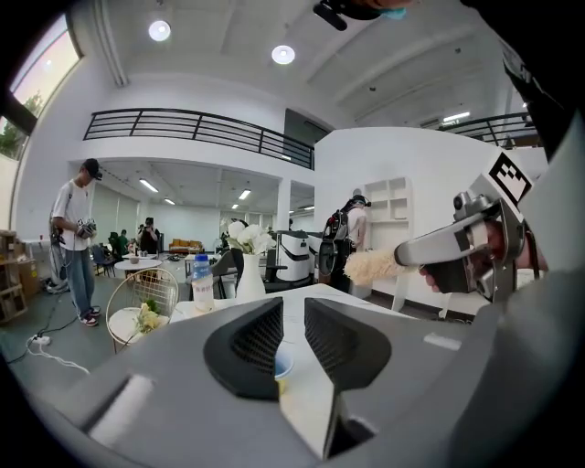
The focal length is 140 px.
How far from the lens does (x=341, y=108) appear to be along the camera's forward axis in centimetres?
386.0

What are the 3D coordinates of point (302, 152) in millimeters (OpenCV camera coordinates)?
(305, -2216, 3542)

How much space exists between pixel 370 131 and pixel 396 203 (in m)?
1.587

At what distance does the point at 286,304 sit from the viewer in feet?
1.607

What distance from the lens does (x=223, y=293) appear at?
1670 millimetres

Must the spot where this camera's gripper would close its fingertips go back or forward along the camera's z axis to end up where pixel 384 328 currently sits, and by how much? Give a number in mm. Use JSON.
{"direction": "back", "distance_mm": 57}

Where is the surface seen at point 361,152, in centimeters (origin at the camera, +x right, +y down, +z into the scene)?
(137.3, -154.7, 230.6)

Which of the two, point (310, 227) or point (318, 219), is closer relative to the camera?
point (318, 219)

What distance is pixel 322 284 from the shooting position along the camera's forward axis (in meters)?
0.719

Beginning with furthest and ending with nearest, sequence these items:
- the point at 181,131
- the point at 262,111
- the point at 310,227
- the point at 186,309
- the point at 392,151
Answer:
1. the point at 310,227
2. the point at 262,111
3. the point at 181,131
4. the point at 392,151
5. the point at 186,309

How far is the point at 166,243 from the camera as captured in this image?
15.035 ft

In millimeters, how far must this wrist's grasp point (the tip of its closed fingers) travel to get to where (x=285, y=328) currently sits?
329

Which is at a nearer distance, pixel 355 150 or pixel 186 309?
pixel 186 309

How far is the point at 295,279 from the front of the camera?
83.60 inches

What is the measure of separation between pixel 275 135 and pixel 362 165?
228.8 cm

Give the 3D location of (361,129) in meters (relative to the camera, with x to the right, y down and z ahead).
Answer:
(1.458, -2.117, 2.290)

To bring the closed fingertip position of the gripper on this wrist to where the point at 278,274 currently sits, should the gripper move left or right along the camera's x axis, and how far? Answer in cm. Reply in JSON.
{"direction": "left", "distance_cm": 22.3}

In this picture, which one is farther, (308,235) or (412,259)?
(308,235)

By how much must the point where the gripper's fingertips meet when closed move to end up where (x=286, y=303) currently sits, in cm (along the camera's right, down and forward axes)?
(-2.6, 22.9, 38.7)

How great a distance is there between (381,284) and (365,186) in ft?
5.482

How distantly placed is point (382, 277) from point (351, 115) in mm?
6402

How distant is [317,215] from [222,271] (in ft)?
8.211

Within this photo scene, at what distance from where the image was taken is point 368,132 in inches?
84.71

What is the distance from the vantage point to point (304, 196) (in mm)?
4406

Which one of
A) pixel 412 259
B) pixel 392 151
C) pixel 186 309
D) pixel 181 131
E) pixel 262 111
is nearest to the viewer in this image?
pixel 412 259

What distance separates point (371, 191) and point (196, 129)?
3678 millimetres

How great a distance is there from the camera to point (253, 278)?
1.395ft
